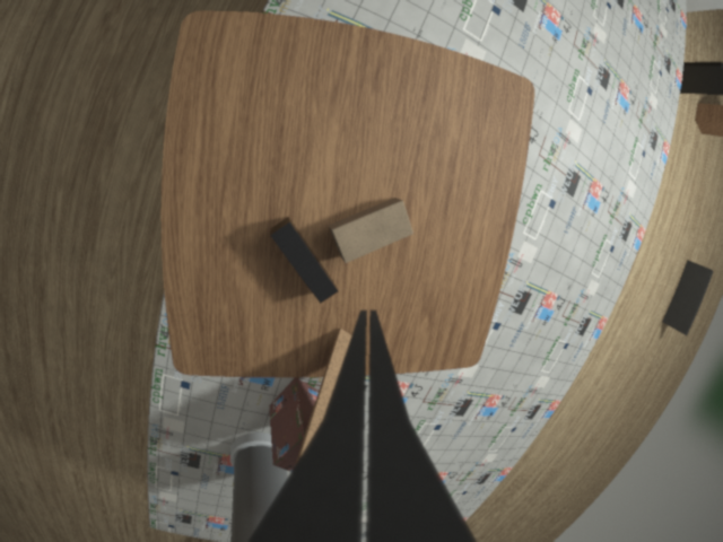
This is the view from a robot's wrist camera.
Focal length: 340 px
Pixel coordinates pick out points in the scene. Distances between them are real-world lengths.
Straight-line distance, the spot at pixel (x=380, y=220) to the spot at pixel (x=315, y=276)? 8.8 centimeters
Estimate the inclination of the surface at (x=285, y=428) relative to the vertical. 0°
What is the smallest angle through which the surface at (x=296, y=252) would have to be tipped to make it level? 0°
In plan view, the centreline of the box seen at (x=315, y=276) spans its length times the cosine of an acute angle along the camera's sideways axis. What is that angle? 59°
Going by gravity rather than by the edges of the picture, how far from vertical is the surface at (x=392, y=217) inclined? 90°
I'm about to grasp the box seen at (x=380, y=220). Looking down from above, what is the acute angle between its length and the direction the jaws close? 21°
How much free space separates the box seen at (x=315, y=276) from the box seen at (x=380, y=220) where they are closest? 2.2 centimeters
